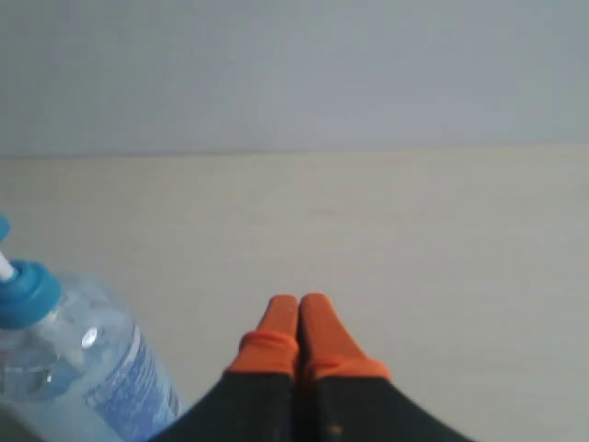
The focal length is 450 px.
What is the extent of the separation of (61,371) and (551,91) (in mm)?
594

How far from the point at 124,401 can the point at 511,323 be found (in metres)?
0.335

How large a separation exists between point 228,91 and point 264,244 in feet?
0.718

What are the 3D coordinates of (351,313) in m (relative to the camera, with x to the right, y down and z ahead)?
(0.057, 0.109, 0.447)

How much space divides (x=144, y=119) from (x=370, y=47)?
0.329 meters

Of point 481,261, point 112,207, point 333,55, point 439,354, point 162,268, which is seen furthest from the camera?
point 112,207

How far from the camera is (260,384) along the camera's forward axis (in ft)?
0.252

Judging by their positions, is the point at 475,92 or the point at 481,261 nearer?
the point at 481,261

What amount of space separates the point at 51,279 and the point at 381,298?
307 mm

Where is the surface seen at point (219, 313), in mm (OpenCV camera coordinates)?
(-75, 113, 464)

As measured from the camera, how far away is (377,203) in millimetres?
563

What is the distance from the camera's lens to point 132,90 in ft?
2.040

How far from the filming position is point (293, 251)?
0.517m

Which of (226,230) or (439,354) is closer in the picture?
(439,354)

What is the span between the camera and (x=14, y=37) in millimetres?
582

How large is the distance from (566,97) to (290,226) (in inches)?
14.97

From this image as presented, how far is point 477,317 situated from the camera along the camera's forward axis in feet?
1.411

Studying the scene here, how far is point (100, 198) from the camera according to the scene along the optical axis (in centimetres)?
63.0

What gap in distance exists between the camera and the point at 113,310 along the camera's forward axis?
269 mm

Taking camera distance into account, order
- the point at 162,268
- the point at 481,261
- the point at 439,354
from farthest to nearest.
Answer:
the point at 162,268, the point at 481,261, the point at 439,354

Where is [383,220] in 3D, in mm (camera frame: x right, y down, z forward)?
(107, 21, 541)

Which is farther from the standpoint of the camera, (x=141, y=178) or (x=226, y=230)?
(x=141, y=178)

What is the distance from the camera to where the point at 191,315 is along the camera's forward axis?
466 mm
